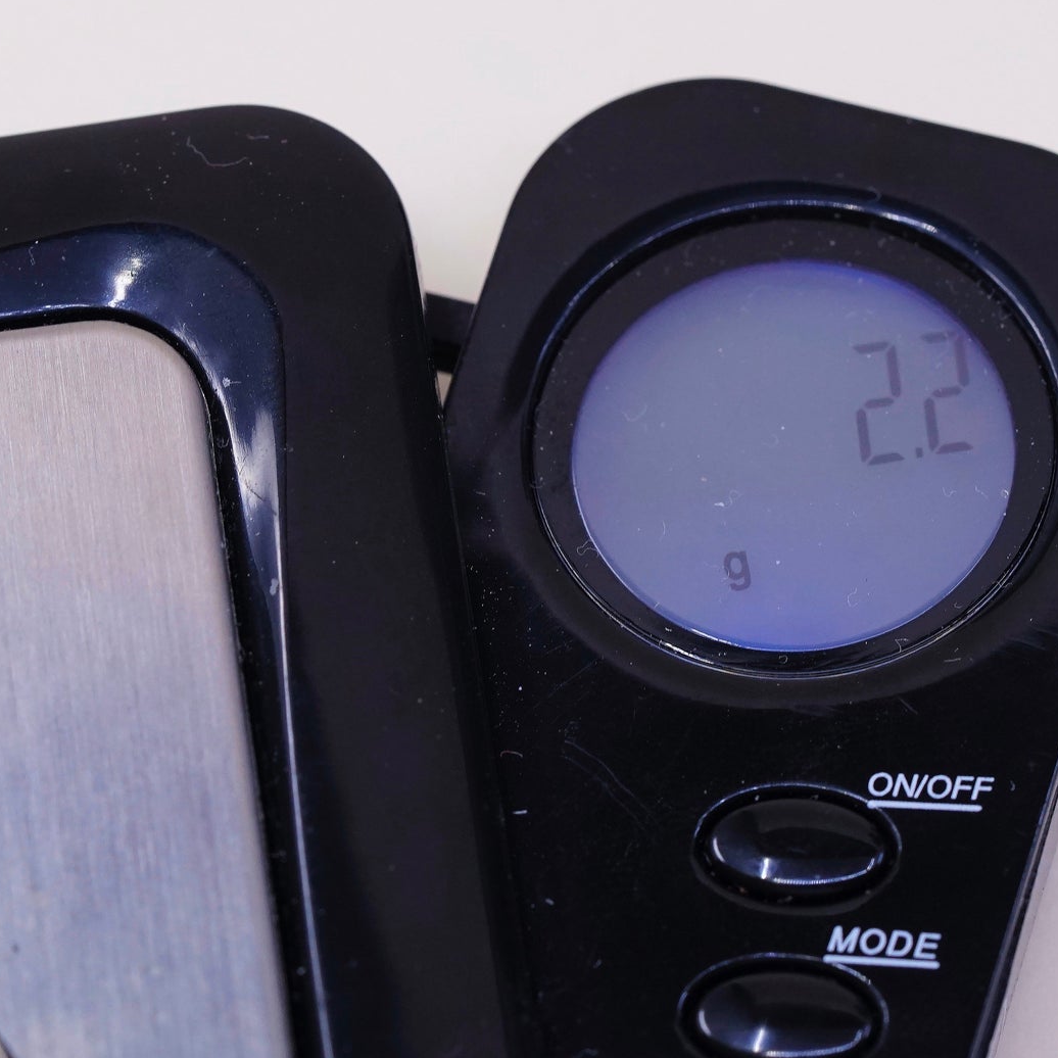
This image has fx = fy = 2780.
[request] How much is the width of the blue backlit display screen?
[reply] About 0.8 inches across.
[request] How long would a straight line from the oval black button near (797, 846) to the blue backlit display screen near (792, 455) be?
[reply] It's about 0.8 inches.
